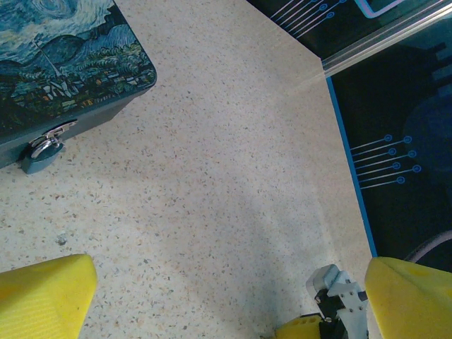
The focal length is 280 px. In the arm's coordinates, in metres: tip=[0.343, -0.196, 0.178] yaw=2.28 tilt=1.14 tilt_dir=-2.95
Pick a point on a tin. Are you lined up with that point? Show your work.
Tin: pixel (64, 64)
Going straight down, the gripper lands at: (65, 282)
Gap right in the image: about -0.053 m
Gap up in the image: about 0.119 m
Image right, in the arm's axes = (cos(yaw), sin(yaw)) = (cos(2.28), sin(2.28)) = (-0.651, 0.759)
Image up, in the arm's axes = (-sin(yaw), cos(yaw)) = (-0.759, -0.651)
Move = gap right * image right + gap up * image up = -0.053 * (-0.651, 0.759) + 0.119 * (-0.759, -0.651) = (-0.056, -0.118) m
New position = tip + move = (0.343, -0.196) + (-0.056, -0.118) = (0.287, -0.314) m
Length of the move = sqrt((-0.056)^2 + (-0.118)^2) = 0.131 m
Lined up (within 0.02 m)? 0.131 >= 0.02, so no
